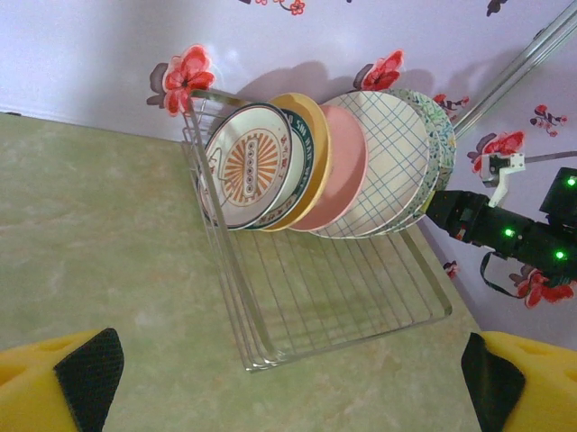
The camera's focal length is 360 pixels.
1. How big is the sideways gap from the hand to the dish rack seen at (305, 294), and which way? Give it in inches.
I'd say 0.7in to the right.
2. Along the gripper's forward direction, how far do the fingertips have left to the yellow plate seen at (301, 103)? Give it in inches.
It's 16.7in.
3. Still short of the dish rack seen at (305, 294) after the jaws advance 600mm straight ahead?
No
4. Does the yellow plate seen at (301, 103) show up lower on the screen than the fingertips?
No.
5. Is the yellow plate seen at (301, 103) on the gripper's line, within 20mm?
No
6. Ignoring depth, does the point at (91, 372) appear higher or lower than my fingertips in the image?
In the image, the point at (91, 372) appears lower than the fingertips.
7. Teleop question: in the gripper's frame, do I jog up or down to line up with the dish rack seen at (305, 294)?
It's down.
